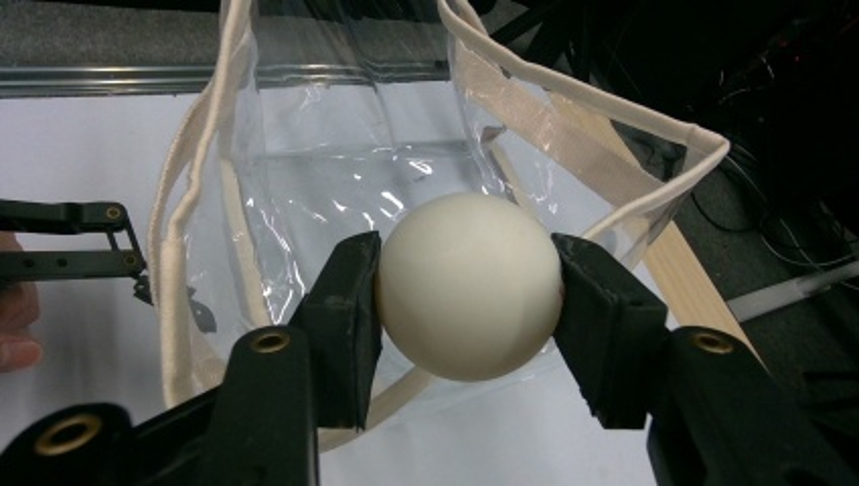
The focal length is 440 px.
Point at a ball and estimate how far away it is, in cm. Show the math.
Position in the image: (469, 286)
Edges: (377, 286), (562, 286)
Size in the image = 562 − 377 = 185 px
True size ≈ 3.7 cm
Distance from the camera = focal length × true size ÷ size in the image = 440 × 3.7 ÷ 185 = 8.8 cm
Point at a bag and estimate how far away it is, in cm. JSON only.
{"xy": [333, 134], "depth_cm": 37.7}
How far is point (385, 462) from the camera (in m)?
0.28
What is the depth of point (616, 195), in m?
0.24
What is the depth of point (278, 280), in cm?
30.9
